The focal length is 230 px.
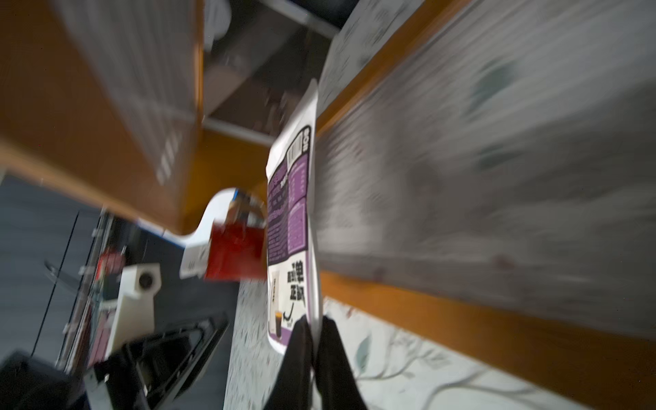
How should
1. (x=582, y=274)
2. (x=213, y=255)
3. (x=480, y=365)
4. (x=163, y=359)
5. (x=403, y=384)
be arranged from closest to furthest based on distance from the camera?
(x=582, y=274), (x=480, y=365), (x=403, y=384), (x=163, y=359), (x=213, y=255)

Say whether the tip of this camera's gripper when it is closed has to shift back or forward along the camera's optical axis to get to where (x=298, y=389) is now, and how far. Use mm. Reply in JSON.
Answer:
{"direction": "back", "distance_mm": 37}

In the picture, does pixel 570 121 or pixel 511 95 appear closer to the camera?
pixel 570 121

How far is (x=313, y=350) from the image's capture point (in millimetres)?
78

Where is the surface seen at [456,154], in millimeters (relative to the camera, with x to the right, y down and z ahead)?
(81, -25, 134)

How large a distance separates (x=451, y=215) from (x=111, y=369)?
0.289m

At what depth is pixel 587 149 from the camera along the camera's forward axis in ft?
0.285

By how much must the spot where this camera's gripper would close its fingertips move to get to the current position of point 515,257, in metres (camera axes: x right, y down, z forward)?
(0.087, -0.027, 0.007)

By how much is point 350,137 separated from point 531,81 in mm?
153

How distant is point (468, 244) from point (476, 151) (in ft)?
0.153

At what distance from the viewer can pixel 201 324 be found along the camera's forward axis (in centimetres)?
22.8

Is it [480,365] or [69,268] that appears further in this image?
[69,268]

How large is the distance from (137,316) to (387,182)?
0.264 meters

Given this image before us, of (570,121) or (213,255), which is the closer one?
(570,121)

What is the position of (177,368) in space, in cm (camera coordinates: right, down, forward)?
(-12.8, 14.3, 21.1)

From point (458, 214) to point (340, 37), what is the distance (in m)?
0.290

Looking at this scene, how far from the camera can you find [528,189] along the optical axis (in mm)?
102

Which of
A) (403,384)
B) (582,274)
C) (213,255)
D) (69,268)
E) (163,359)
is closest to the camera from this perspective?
(582,274)

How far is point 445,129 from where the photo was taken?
14.3cm

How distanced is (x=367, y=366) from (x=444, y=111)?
17.6cm

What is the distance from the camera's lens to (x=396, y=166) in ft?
0.583

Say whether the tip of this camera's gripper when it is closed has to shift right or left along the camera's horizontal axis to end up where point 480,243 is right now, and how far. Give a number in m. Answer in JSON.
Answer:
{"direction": "right", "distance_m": 0.081}

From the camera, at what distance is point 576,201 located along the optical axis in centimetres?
8.7

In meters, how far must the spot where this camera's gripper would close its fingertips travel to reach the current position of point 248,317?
0.504

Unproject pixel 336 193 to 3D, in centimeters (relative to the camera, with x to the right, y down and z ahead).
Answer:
(2.0, -0.8, 25.2)

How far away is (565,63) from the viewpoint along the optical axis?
96 millimetres

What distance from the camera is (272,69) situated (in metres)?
0.322
